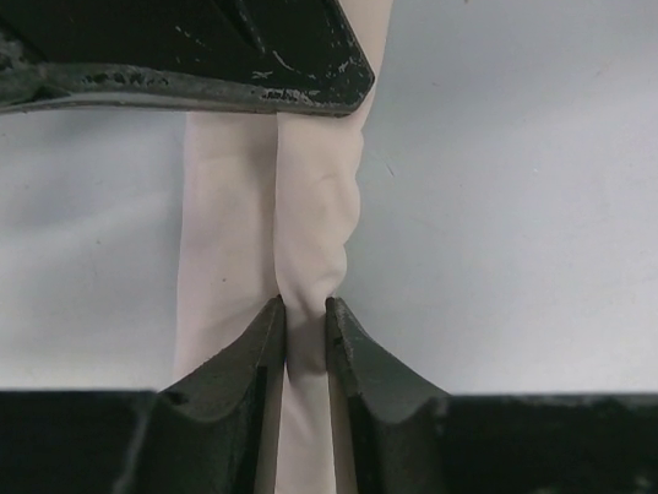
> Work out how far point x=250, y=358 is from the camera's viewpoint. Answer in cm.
9.5 cm
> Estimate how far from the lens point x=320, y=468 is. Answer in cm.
15.3 cm
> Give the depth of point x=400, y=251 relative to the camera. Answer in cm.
14.4 cm
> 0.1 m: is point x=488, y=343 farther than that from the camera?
yes
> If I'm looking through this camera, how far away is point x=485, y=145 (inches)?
5.2 in
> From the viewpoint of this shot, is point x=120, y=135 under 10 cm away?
no
